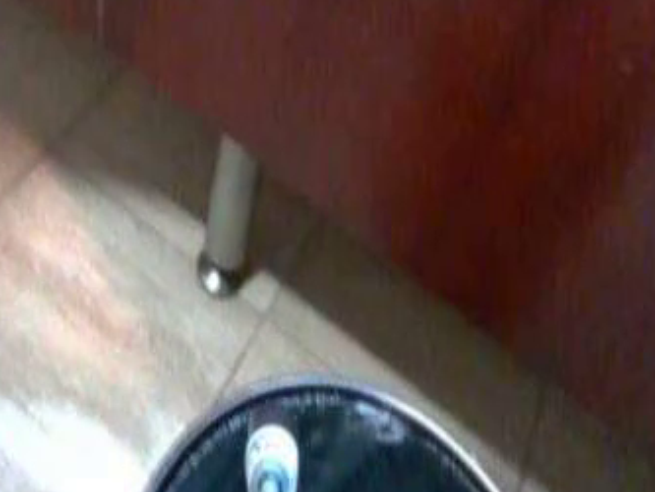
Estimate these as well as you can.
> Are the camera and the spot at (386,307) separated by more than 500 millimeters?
Yep
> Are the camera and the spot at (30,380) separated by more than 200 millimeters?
Yep
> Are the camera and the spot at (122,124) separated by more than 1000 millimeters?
Nope
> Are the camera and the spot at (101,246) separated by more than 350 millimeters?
Yep
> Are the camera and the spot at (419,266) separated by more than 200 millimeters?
Yep
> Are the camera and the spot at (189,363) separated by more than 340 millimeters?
Yep
